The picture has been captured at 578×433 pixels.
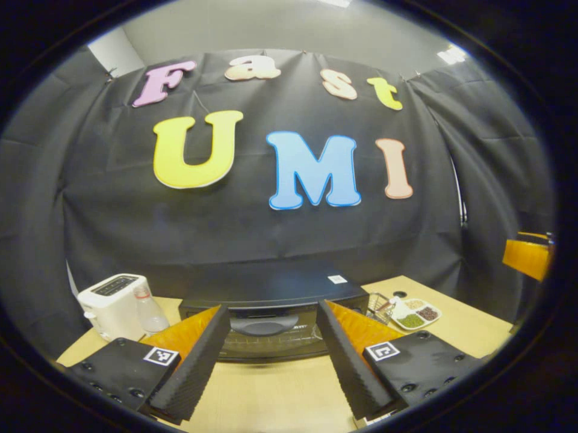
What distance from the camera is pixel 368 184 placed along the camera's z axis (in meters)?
0.58

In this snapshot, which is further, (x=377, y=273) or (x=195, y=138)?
(x=377, y=273)

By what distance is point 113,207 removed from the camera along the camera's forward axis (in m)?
0.39

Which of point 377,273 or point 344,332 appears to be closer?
point 344,332

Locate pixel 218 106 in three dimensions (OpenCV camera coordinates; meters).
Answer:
(-0.193, -0.367, 0.446)

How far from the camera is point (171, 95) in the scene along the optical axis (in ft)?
1.35

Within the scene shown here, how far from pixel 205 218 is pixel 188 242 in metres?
0.09

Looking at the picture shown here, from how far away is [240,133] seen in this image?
0.47m

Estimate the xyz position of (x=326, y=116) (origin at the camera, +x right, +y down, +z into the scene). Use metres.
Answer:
(0.127, -0.354, 0.526)

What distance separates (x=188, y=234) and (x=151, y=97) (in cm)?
54.5

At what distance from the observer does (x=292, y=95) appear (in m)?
0.49

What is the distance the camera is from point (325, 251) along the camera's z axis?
1.806ft

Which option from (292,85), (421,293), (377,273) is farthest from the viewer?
(377,273)

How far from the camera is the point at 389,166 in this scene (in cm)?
57.2

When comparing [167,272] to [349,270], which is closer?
[167,272]

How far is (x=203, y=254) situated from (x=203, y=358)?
1.462ft

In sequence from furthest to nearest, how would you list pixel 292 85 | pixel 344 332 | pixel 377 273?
pixel 377 273, pixel 292 85, pixel 344 332

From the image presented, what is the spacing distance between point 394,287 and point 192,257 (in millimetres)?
595

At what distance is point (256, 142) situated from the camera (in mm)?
479

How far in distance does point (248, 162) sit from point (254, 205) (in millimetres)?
132

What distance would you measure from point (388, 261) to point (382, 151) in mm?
426

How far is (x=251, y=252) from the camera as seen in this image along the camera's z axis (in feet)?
1.65

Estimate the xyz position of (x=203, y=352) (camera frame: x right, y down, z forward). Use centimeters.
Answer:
(-4.2, 8.2, 7.0)
